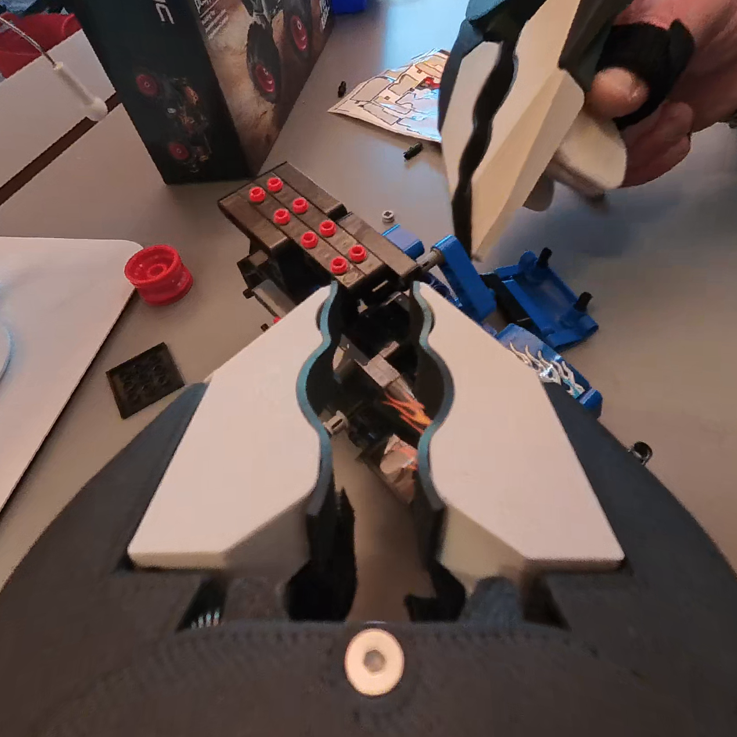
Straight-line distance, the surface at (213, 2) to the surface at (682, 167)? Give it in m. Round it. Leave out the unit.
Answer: 0.30
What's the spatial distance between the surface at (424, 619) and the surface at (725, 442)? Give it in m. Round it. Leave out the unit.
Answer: 0.14
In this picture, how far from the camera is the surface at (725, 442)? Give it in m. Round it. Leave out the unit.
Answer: 0.19
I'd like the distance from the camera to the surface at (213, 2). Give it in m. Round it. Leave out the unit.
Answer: 0.26
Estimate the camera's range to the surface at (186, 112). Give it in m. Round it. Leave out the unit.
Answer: 0.29
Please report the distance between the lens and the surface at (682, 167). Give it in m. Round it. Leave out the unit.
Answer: 0.28
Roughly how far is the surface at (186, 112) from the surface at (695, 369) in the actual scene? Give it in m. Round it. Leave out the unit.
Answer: 0.32
